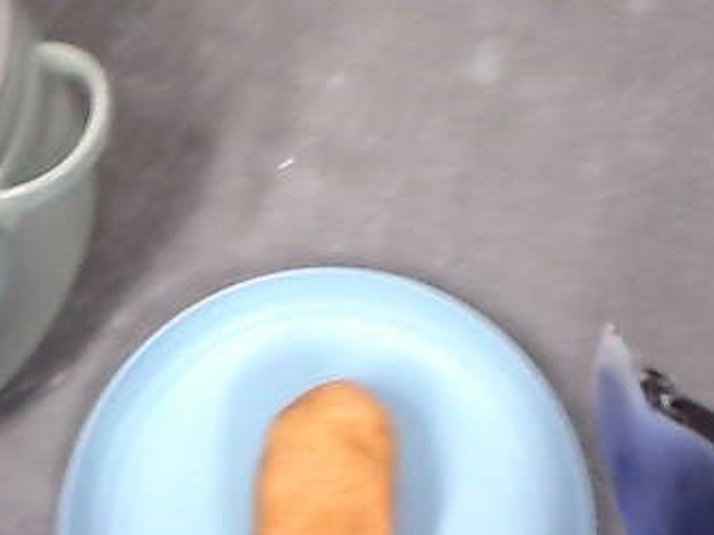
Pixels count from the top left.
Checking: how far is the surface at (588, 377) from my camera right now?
approximately 42.1 centimeters
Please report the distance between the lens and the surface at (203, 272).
approximately 44.9 centimeters
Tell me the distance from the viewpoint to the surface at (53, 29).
approximately 51.8 centimeters
